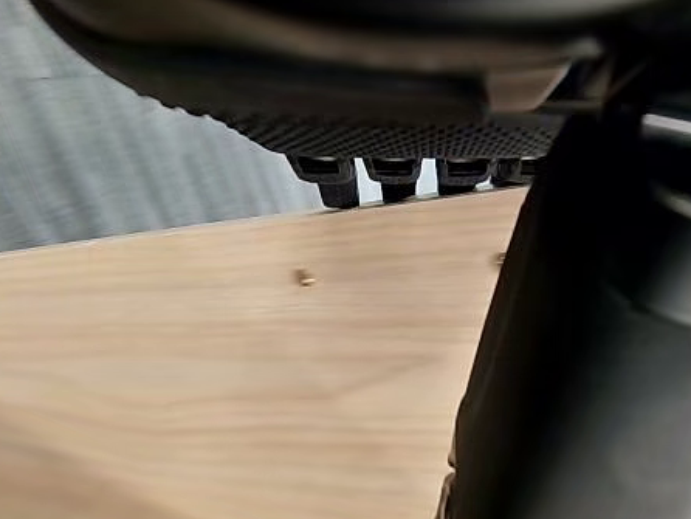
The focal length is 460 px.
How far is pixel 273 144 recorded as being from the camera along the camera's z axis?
0.084m

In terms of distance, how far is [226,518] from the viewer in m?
0.319

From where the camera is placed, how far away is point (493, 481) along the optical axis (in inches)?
2.45

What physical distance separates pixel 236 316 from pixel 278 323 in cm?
2.5

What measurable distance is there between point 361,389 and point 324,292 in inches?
2.22

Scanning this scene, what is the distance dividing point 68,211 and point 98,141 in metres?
0.132

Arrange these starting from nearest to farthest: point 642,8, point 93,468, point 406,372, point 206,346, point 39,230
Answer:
point 642,8, point 406,372, point 206,346, point 93,468, point 39,230

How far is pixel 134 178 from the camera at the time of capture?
0.900 meters

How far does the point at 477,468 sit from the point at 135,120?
3.203ft

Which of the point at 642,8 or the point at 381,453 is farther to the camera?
the point at 381,453

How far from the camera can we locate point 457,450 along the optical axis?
0.074 metres

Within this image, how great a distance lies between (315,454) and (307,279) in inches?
4.29

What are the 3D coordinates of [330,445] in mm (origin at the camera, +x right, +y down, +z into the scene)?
(-9, 107, 263)

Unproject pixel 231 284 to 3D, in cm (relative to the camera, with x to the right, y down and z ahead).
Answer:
(-5.9, 1.4, 25.9)

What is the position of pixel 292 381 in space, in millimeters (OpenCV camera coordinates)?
(-29, 68, 261)

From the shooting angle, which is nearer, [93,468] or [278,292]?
[278,292]

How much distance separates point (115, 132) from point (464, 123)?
0.935 metres

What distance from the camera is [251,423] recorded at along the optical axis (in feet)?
0.929

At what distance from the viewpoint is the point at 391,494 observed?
25.5 cm

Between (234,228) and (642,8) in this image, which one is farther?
(234,228)

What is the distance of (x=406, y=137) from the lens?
70mm

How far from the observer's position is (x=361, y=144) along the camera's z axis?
7.8 cm

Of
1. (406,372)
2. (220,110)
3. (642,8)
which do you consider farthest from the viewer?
(406,372)
